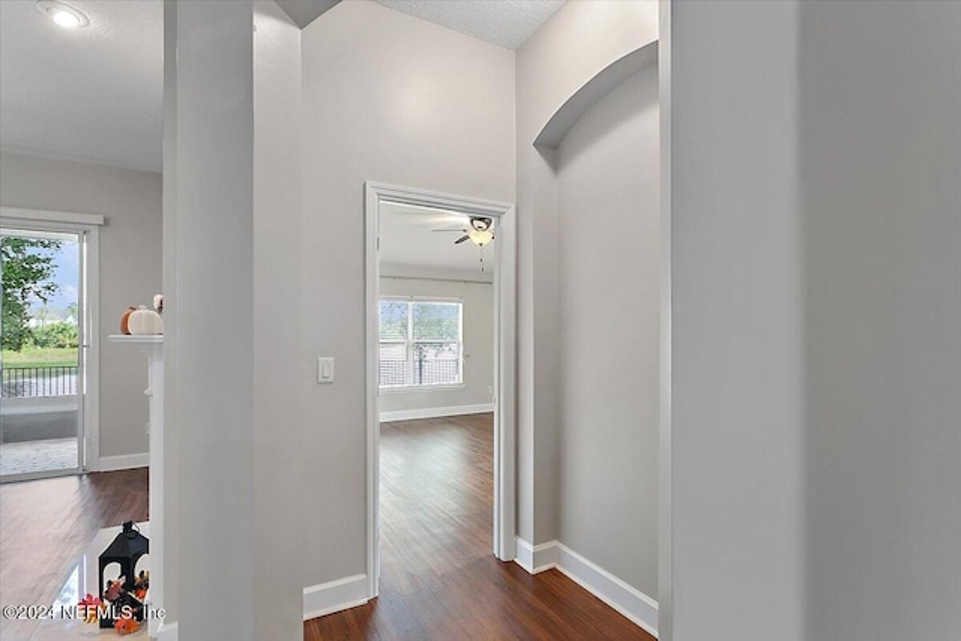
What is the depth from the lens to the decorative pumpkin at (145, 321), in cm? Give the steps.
Edge pixels: (127, 321), (163, 321)
Real size across the line of sight ≈ 15.9 cm
Apparent size = 163 - 127 = 36 px
Focal length ≈ 470 px
Distance from the camera = focal length × real size / apparent size = 470 × 15.9 / 36 = 207.6 cm
